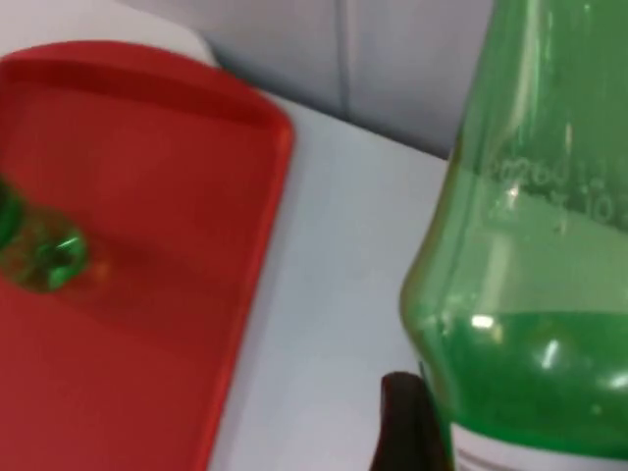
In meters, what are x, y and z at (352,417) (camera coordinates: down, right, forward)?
(0.113, 0.027, 0.411)

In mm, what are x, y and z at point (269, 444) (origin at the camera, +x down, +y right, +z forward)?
(131, -30, 409)

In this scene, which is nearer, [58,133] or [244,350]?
[244,350]

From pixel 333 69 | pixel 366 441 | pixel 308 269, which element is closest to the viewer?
pixel 366 441

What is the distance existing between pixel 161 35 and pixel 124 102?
0.224 ft

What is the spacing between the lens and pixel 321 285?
441mm

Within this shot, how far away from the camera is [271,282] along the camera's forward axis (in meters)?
0.44

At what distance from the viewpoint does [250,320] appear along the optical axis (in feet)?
1.43

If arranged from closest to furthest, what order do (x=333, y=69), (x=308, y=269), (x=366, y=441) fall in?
1. (x=366, y=441)
2. (x=308, y=269)
3. (x=333, y=69)

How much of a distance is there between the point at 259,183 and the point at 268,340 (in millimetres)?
122

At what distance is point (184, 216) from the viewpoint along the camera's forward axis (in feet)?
1.51

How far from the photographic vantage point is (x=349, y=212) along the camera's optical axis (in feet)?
1.50

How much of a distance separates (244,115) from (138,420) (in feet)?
0.79

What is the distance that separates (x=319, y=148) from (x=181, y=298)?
0.521 feet

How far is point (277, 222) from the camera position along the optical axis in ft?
1.50

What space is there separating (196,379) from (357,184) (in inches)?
7.41

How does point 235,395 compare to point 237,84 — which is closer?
point 235,395

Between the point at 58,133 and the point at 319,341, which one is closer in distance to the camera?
the point at 319,341

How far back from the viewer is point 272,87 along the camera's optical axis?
54.7cm

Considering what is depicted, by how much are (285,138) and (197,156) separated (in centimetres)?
7.1

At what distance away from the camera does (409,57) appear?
1.386 feet

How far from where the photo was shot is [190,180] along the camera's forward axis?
1.538 feet

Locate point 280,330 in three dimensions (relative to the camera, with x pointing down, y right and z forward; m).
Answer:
(0.056, -0.024, 0.432)
